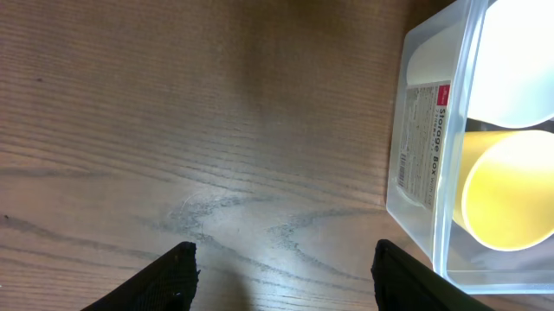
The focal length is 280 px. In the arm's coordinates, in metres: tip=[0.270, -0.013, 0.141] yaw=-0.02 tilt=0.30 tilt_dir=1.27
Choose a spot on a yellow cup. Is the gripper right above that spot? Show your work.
Yellow cup: at (505, 194)
Spot straight below the gripper: (262, 164)
Offset right in the image ≈ 0.171 m
Offset up in the image ≈ -0.010 m
Image right, in the arm's axes = (cos(yaw), sin(yaw)) = (cos(-0.02), sin(-0.02)) = (1.000, -0.020)
Image up, in the arm's axes = (-sin(yaw), cos(yaw)) = (0.020, 1.000)
Move = offset right × image right + offset up × image up = 0.171 × (1.000, -0.020) + (-0.010) × (0.020, 1.000) = (0.171, -0.013) m
Target = tip + move = (0.270, -0.013) + (0.171, -0.013) = (0.441, -0.026) m
Length of the move = √(0.171² + (-0.013)²) = 0.171 m
Lined up (within 0.02 m)? 0.171 ≥ 0.02, so no
